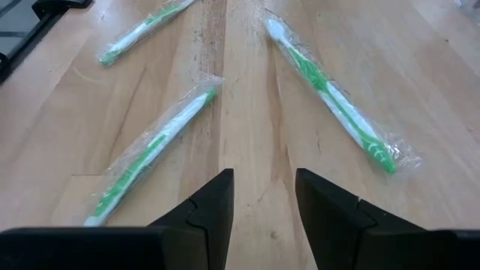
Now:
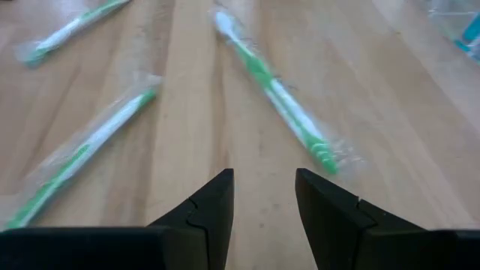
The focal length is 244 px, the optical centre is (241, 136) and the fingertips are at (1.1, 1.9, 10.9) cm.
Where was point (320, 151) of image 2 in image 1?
[377, 151]
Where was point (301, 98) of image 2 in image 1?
[354, 101]
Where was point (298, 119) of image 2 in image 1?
[353, 120]
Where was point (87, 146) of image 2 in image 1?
[163, 136]
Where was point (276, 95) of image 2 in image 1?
[330, 97]
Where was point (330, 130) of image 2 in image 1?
[384, 131]
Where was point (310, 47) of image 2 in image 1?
[359, 52]
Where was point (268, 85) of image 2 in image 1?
[322, 87]
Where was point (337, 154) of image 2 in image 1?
[393, 154]
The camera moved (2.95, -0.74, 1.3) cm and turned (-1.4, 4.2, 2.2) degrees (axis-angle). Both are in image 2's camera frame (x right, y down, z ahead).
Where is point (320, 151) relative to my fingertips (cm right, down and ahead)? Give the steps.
Match in image 1: (377, 151)
Lens distortion: small
Without the rotation = (377, 151) rotated by (1.4, -4.2, -2.2) degrees = (355, 140)
Parallax in x = 355 − 320 = 35 px
Pixels from centre = 355 − 241 = 114 px
Depth = (focal length × move right − pixels from centre × move ahead) / parallax = (244 × 2.95 − 114 × 1.3) / 35 = (719.8 − 148.2) / 35 = 571.6 / 35 = 16.3 cm
Right of the camera = (x − centre x) × depth / focal length = (320 − 241) × 16.3 / 244 = 5.3 cm
Down from the camera = (y − centre y) × depth / focal length = (151 − 136) × 16.3 / 244 = 1.0 cm
From the fingertips = (right, down, depth) − fingertips = (5.3, 1.0, 16.3) − (1.1, 1.9, 10.9) = (4.2, -0.9, 5.4) cm
Would the fingertips close on that exact spot? no
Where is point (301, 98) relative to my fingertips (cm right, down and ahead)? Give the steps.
Match in image 1: (354, 101)
Lens distortion: small
Without the rotation = (354, 101) rotated by (1.4, -4.2, -2.2) degrees = (332, 92)
Parallax in x = 332 − 301 = 31 px
Pixels from centre = 332 − 241 = 91 px
Depth = (focal length × move right − pixels from centre × move ahead) / parallax = (244 × 2.95 − 91 × 1.3) / 31 = (719.8 − 118.3) / 31 = 601.5 / 31 = 19.4 cm
Right of the camera = (x − centre x) × depth / focal length = (301 − 241) × 19.4 / 244 = 4.8 cm
Down from the camera = (y − centre y) × depth / focal length = (98 − 136) × 19.4 / 244 = -3.0 cm
From the fingertips = (right, down, depth) − fingertips = (4.8, -3.0, 19.4) − (1.1, 1.9, 10.9) = (3.7, -4.9, 8.5) cm
Would the fingertips close on that exact spot? no
